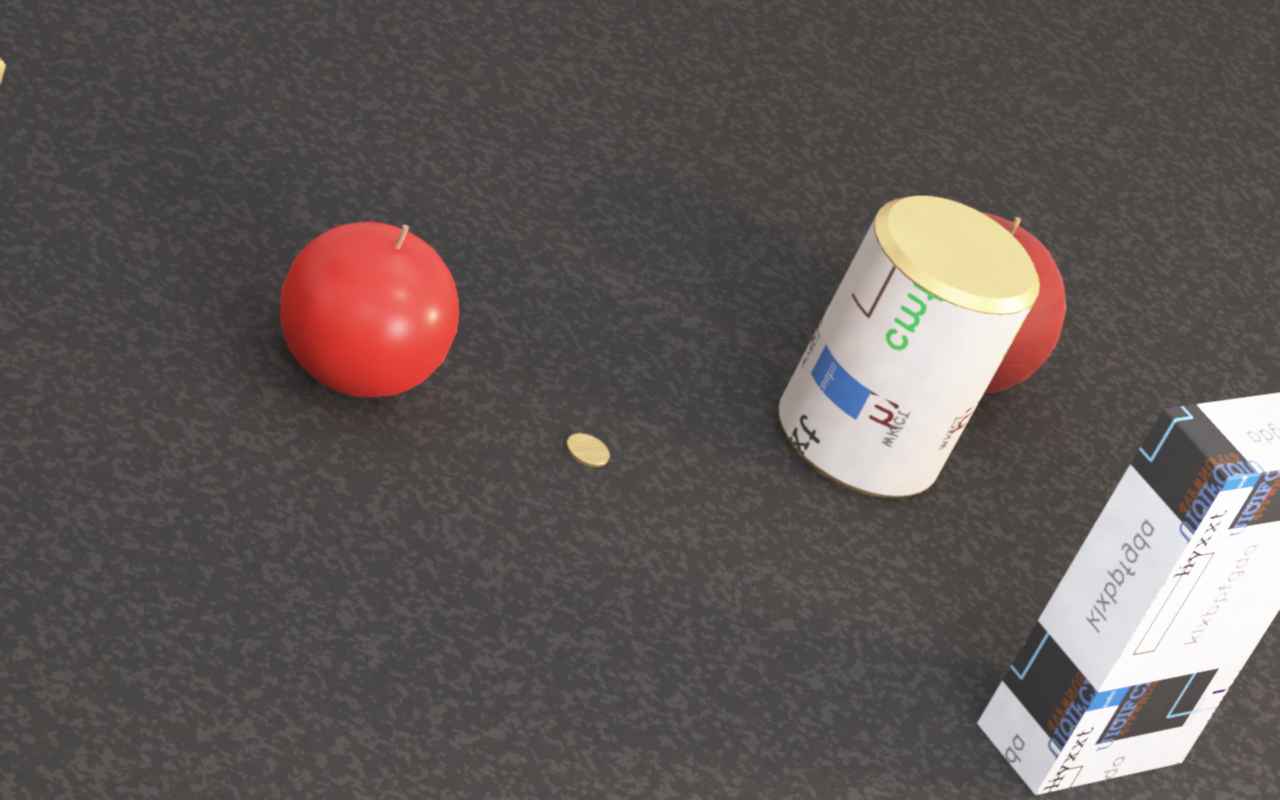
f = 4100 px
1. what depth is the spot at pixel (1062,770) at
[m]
1.60 metres
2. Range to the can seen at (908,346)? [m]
1.67 metres
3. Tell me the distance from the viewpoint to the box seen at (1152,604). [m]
1.55 metres
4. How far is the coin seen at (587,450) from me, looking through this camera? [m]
1.66 metres
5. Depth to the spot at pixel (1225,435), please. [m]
1.53 metres
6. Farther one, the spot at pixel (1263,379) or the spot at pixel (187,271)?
The spot at pixel (1263,379)
